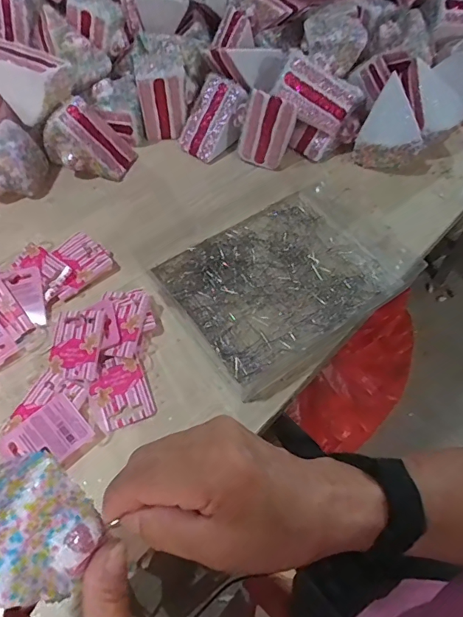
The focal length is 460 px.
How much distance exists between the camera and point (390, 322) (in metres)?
1.38

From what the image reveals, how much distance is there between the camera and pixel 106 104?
529mm

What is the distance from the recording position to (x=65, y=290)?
0.44 meters

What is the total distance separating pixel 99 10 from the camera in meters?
0.53

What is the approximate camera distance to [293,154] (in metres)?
0.57

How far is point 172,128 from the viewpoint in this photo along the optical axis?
56.6 centimetres

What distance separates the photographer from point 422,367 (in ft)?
5.88

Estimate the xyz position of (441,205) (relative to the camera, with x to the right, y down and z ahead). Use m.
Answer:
(0.261, -0.129, 0.566)

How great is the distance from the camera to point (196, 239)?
48.9 cm

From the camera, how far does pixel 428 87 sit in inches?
25.35

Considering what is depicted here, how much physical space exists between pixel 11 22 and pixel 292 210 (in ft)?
1.52

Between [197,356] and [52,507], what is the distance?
8.05 inches

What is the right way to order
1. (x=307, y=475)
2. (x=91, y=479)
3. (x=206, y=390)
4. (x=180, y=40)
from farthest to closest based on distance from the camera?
(x=180, y=40) > (x=206, y=390) > (x=91, y=479) > (x=307, y=475)

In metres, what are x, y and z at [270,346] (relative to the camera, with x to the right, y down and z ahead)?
(0.035, 0.035, 0.415)

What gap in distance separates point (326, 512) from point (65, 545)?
12.6 cm

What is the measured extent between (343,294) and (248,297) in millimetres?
95

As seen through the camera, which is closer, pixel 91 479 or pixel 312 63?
pixel 91 479

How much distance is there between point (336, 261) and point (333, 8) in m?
0.39

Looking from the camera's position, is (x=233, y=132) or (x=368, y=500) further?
(x=233, y=132)

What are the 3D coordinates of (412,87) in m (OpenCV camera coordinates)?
(0.233, -0.285, 0.587)

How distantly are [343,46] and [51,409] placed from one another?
20.75 inches

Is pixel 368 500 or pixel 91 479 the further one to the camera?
pixel 91 479

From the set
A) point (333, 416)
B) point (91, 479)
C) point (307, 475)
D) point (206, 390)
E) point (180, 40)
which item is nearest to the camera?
point (307, 475)
